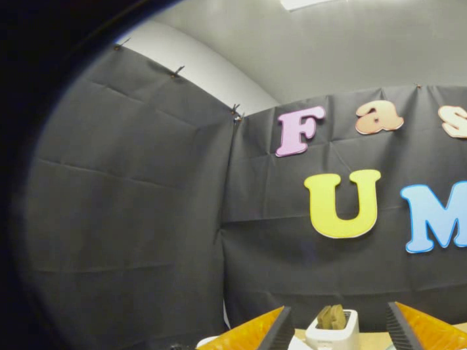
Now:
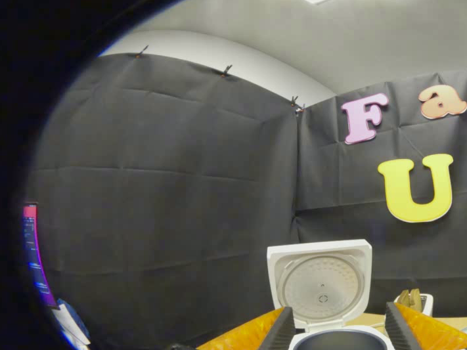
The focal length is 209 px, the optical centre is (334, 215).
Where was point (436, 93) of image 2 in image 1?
[374, 108]
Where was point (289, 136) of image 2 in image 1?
[222, 145]
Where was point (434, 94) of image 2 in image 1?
[372, 109]
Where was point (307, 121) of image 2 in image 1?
[243, 131]
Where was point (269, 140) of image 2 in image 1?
[202, 147]
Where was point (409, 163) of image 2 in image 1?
[336, 178]
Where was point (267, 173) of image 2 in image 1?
[195, 181]
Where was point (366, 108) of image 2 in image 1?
[302, 121]
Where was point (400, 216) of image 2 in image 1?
[324, 231]
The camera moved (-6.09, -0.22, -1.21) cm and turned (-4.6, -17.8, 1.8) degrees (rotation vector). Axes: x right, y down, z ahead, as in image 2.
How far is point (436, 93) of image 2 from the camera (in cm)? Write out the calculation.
Match in image 1: (374, 108)
Lens distortion: too large to triangulate
Depth by eye ≈ 83.2 cm
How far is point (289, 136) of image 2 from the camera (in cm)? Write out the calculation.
Match in image 1: (222, 145)
Lens distortion: too large to triangulate
Depth by eye ≈ 134.8 cm
